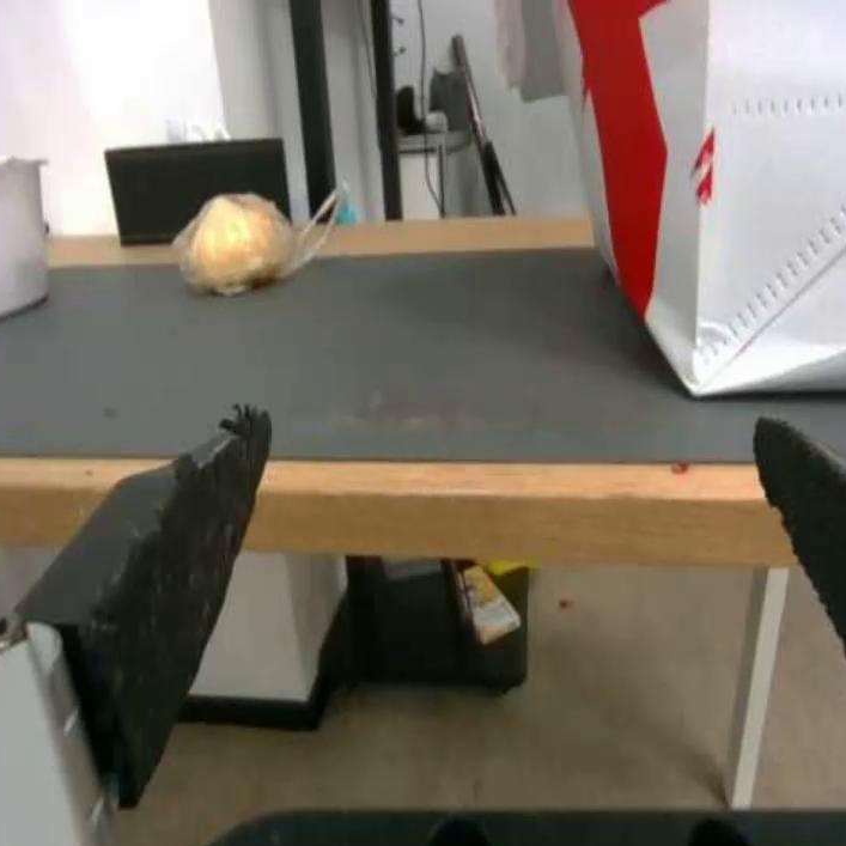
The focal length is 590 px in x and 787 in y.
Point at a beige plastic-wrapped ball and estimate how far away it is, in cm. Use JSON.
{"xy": [236, 247], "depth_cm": 49.9}
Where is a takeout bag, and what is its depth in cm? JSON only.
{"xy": [810, 175], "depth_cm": 25.6}
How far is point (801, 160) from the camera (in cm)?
25.5
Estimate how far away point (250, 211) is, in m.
0.517
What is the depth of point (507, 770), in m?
1.090
